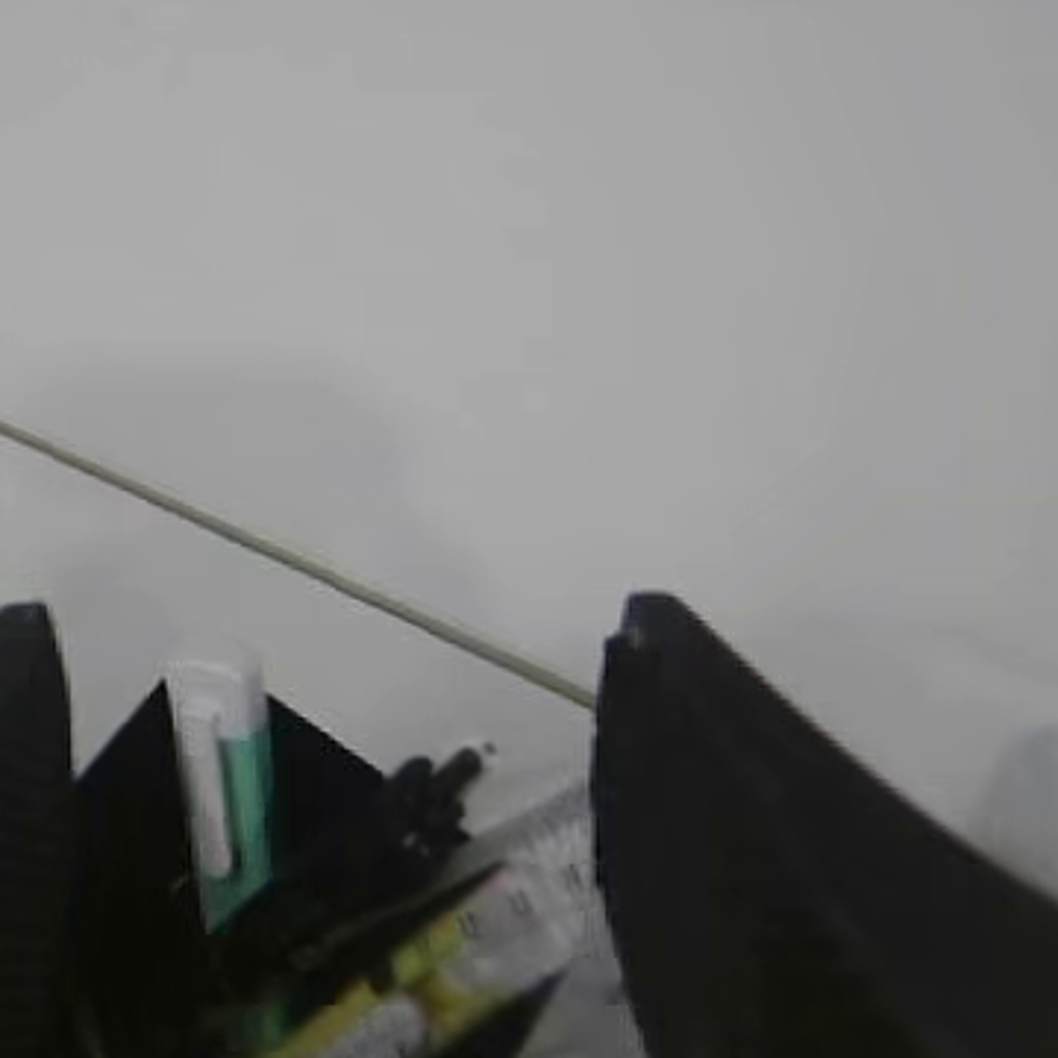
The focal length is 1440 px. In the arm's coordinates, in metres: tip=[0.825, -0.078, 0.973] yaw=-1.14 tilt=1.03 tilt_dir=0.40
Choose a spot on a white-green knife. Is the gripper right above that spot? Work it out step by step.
White-green knife: pixel (221, 774)
Where the gripper would land: (284, 959)
Offset right in the image ≈ -0.010 m
Offset up in the image ≈ 0.024 m
Image right, in the arm's axes = (cos(yaw), sin(yaw)) = (cos(-1.14), sin(-1.14)) = (0.418, -0.909)
Image up, in the arm's axes = (-sin(yaw), cos(yaw)) = (0.909, 0.418)
Move = offset right × image right + offset up × image up = -0.010 × (0.418, -0.909) + 0.024 × (0.909, 0.418) = (0.018, 0.019) m
Target = tip + move = (0.825, -0.078) + (0.018, 0.019) = (0.843, -0.059) m
Distance to move = √(0.018² + 0.019²) = 0.026 m
Lined up (within 0.02 m)? 0.026 ≥ 0.02, so no
